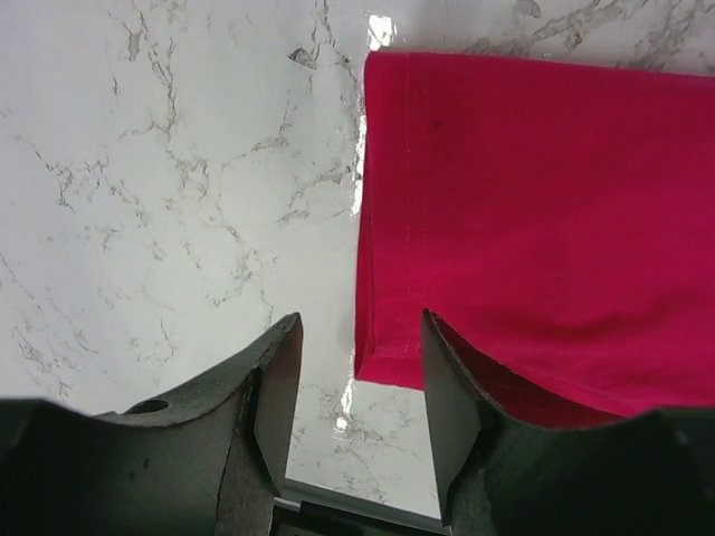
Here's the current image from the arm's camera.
[INFO] the cloth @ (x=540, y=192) distance from viewpoint: 15.9 cm
[INFO] the cloth lateral offset from jaws: 6.6 cm to the right
[INFO] left or right from the fingertips to the bare marble: Left
[INFO] the bare marble offset from fingertips along pointing direction: 8.7 cm
